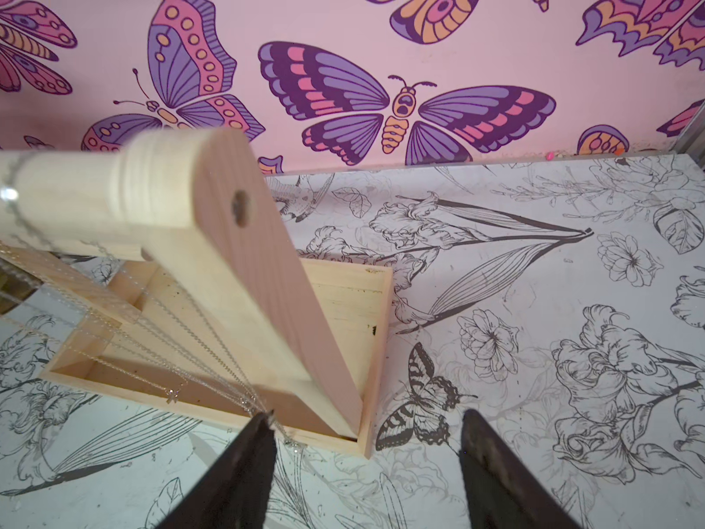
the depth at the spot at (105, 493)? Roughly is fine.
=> 26 centimeters
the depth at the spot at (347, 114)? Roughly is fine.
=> 41 centimeters
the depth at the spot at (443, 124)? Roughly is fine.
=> 41 centimeters
